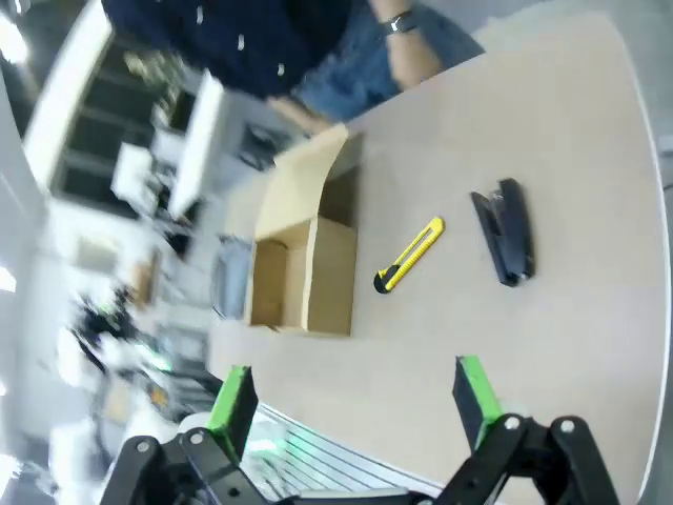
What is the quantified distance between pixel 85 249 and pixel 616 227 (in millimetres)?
6258

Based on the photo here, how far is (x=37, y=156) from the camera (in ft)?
13.654

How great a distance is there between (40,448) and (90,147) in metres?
4.797

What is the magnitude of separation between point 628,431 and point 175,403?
2396 mm

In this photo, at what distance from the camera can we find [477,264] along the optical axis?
17.29 inches

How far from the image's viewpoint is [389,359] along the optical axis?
0.530 m

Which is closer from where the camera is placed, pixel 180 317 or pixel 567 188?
pixel 567 188

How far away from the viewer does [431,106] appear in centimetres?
55.4

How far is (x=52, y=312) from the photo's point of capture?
4.594 m

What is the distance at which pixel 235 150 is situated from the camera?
2869mm

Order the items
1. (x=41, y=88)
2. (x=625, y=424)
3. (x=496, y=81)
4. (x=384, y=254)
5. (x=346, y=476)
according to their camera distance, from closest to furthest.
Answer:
(x=625, y=424)
(x=496, y=81)
(x=384, y=254)
(x=346, y=476)
(x=41, y=88)

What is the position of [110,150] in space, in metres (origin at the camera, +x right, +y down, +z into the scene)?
(-3.600, -1.758, 5.158)

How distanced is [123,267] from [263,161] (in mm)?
3761

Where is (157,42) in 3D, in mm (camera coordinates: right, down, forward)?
(-357, -434, 610)

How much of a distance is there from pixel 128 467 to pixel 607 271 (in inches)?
15.49

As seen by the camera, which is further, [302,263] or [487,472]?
[302,263]

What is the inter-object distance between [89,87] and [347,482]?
6.614 meters

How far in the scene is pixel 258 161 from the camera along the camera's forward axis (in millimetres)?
2895

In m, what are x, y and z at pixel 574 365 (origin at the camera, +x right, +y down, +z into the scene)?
(0.234, 0.103, 0.316)

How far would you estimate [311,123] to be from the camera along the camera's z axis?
861 mm

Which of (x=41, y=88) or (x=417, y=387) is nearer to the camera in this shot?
(x=417, y=387)

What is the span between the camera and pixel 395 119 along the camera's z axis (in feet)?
2.035

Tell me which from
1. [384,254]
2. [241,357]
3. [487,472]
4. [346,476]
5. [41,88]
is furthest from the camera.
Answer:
[41,88]
